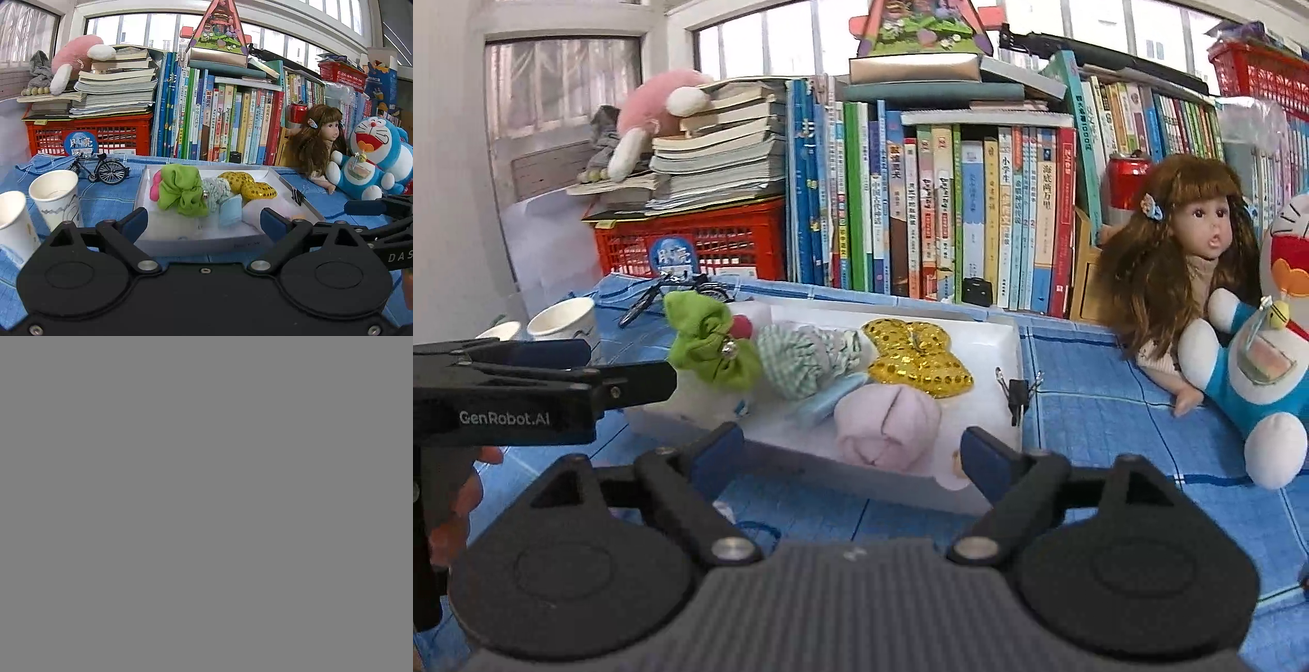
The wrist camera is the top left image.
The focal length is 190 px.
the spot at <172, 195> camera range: 24 centimeters
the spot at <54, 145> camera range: 40 centimeters
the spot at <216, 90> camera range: 48 centimeters
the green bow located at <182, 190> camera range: 23 centimeters
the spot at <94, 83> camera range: 36 centimeters
